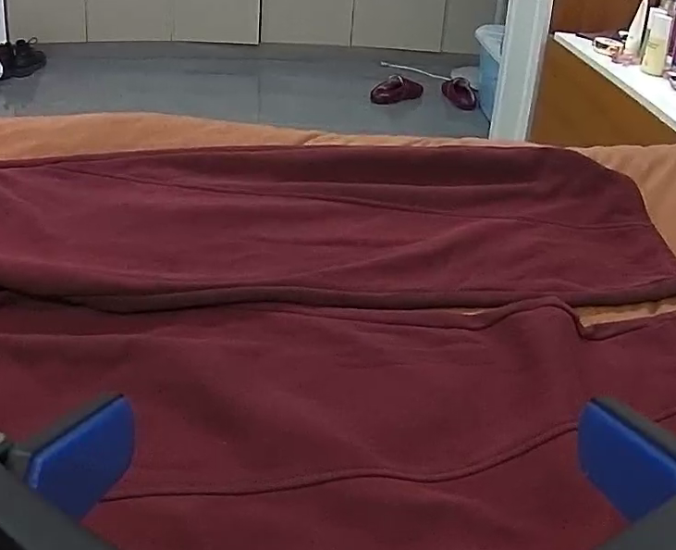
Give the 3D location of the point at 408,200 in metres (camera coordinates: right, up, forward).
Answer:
(0.075, 0.079, 0.735)

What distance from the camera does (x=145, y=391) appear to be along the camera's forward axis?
0.48 meters

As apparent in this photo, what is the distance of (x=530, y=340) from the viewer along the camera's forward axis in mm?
520

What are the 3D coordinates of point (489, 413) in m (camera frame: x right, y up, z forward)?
(0.105, -0.097, 0.469)

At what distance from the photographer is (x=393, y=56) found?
3.15 metres

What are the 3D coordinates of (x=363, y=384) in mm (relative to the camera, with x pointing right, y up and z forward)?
(18, -80, 498)

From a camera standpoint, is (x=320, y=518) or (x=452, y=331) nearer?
(x=320, y=518)

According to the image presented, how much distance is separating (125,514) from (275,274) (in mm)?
276

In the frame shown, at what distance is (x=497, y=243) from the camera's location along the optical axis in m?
0.68

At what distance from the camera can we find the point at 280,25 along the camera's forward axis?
10.052ft

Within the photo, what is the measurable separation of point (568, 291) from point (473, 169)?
0.22 meters

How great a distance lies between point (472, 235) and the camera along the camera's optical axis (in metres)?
0.68

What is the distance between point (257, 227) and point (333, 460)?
30.8cm

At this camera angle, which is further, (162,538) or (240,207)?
(240,207)

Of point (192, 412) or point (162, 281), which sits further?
point (162, 281)

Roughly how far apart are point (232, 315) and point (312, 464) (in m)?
0.17

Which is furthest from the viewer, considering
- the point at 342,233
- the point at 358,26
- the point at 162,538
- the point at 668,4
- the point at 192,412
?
the point at 358,26

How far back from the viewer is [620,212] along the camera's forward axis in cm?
71.3

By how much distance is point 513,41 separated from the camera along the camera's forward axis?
6.472 ft

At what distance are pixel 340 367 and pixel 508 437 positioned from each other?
0.14 m

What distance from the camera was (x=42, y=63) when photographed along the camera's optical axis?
9.753 feet

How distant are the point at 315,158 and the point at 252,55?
8.394 ft

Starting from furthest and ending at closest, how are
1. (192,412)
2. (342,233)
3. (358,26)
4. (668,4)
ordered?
(358,26)
(668,4)
(342,233)
(192,412)
